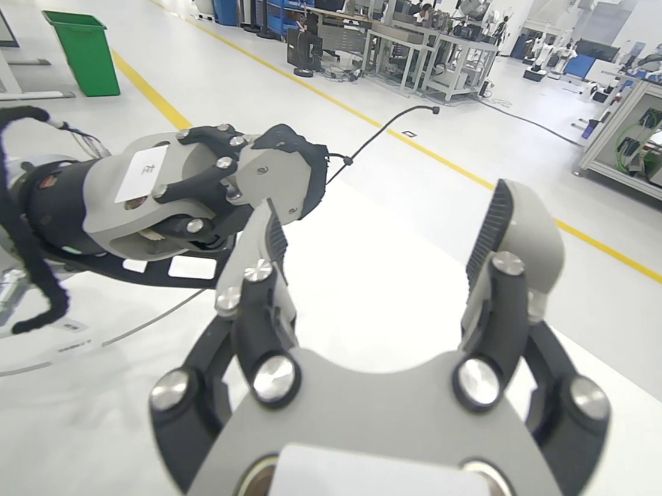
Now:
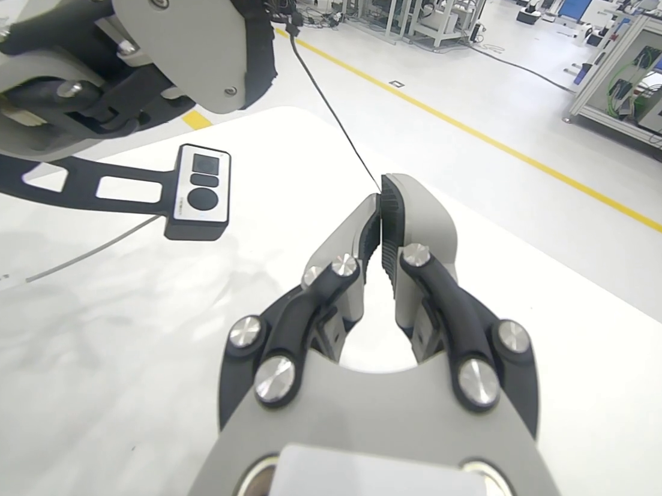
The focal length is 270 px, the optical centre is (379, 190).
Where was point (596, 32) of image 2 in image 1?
[601, 90]
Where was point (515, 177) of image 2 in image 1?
hidden
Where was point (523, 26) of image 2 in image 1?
[530, 83]
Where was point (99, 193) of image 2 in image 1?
[171, 271]
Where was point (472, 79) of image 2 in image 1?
[482, 130]
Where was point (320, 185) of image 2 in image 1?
[337, 249]
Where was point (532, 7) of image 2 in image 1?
[538, 66]
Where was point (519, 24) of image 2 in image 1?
[526, 81]
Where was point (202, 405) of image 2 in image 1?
hidden
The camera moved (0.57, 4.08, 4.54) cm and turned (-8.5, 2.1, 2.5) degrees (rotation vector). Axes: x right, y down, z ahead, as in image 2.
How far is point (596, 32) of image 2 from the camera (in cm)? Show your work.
In image 1: (601, 90)
Lens distortion: small
Without the rotation = (601, 90) rotated by (8.5, -2.1, -2.5) degrees = (594, 35)
Disparity in y = 35 - 32 = 3 px, too small to triangulate
Depth ≈ 502.6 cm
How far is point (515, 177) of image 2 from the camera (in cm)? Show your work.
In image 1: hidden, so can't triangulate
Depth ≈ 177.2 cm
